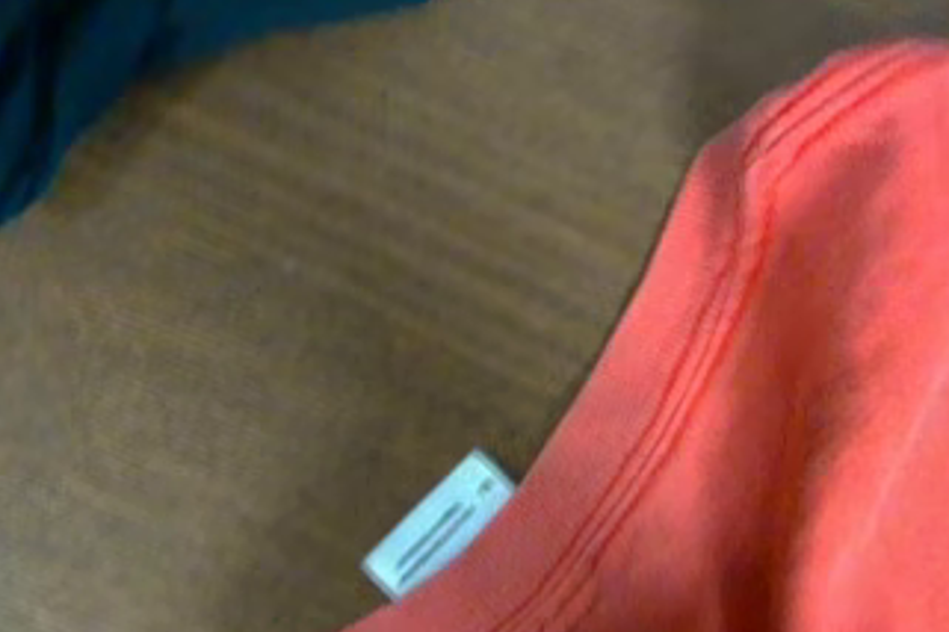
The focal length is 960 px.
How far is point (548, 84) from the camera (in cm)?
21.0
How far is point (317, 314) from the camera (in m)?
0.205
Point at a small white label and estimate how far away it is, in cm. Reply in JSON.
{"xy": [436, 524], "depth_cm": 20.5}
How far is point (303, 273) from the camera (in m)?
0.205
